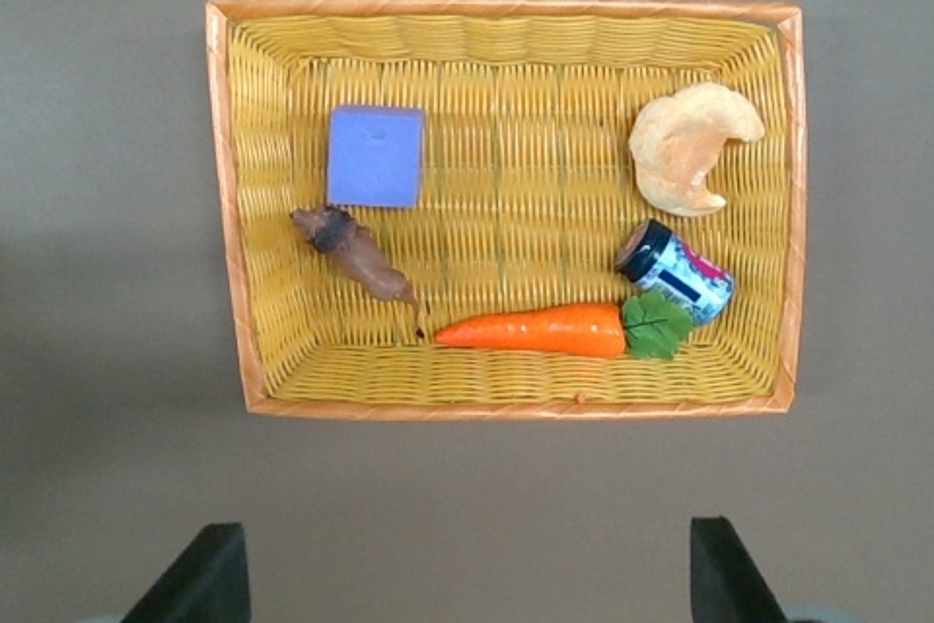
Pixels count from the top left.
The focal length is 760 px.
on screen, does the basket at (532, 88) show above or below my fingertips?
above

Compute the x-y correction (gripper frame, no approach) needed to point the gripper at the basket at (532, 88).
right by 22 mm; up by 136 mm

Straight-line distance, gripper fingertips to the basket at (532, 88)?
426 mm

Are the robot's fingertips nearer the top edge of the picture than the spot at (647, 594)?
yes

